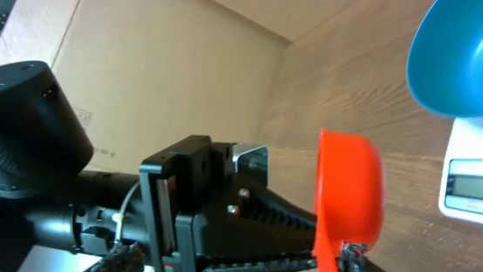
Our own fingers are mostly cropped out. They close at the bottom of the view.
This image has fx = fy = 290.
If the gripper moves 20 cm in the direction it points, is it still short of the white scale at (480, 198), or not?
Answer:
no
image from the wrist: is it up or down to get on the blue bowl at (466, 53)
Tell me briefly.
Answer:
Move up in the image.
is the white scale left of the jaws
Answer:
no
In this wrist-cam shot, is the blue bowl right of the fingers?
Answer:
yes
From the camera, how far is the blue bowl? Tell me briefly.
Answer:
Close to 30.3 cm.
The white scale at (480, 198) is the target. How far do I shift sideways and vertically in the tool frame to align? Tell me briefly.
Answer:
Move the gripper 23.7 cm right and 8.3 cm down.
